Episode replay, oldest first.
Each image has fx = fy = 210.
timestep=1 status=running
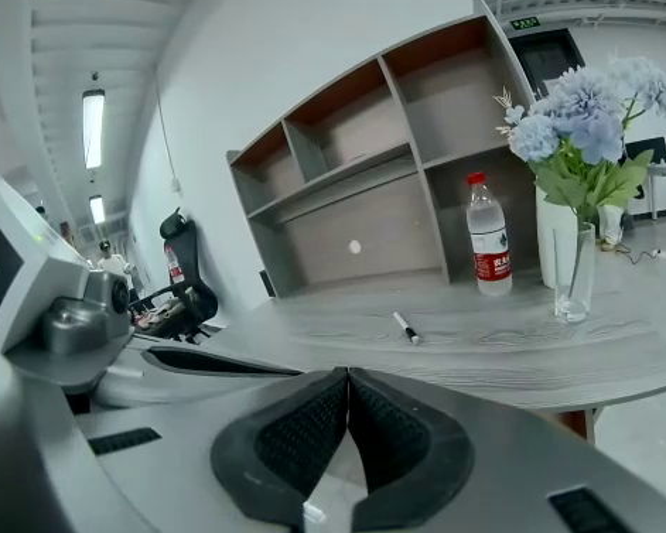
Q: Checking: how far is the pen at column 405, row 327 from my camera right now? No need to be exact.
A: 36 centimeters
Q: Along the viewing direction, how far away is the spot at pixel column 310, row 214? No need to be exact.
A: 77 centimeters
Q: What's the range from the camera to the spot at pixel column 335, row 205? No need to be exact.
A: 70 centimeters
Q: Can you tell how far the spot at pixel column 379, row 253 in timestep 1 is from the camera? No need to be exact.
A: 67 centimeters
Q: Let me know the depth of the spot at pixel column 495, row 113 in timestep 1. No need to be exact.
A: 36 centimeters
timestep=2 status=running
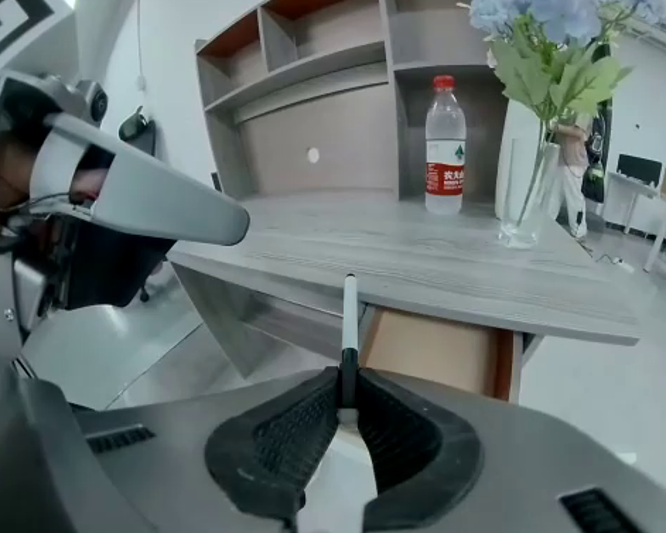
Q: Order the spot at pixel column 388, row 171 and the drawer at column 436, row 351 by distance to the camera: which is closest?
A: The drawer at column 436, row 351
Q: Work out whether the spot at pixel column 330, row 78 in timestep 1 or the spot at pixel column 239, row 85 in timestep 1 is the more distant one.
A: The spot at pixel column 239, row 85 in timestep 1
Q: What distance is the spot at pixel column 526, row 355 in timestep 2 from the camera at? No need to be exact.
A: 18 centimeters
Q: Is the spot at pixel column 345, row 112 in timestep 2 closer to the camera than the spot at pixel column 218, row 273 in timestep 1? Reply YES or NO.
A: YES
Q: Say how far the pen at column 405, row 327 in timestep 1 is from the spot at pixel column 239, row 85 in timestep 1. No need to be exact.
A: 117 centimeters
